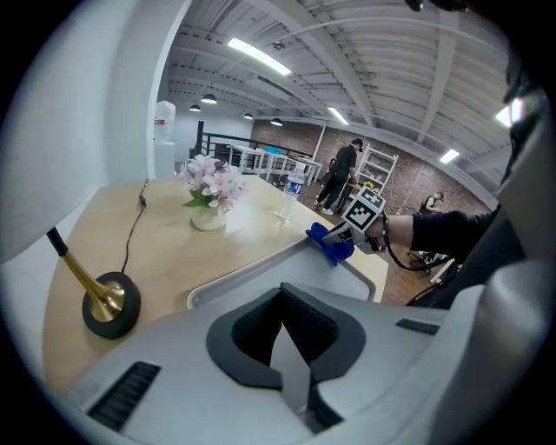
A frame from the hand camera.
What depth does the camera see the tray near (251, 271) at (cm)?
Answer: ~27.8 centimeters.
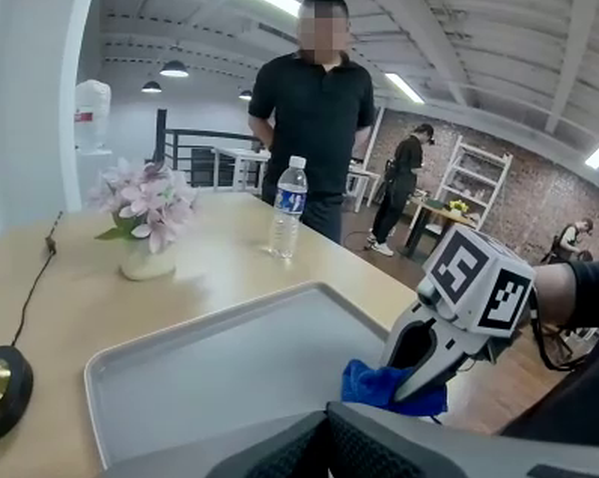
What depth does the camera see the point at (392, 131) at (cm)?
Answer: ~482.9 centimeters.
